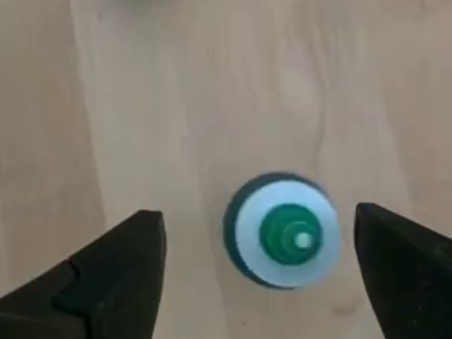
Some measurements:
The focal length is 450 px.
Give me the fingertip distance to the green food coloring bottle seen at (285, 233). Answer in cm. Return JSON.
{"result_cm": 0.7}
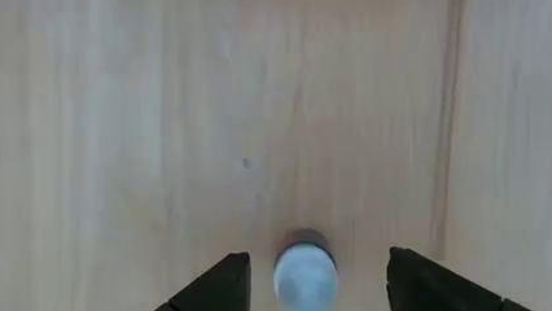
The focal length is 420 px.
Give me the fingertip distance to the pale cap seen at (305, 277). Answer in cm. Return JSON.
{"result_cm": 1.1}
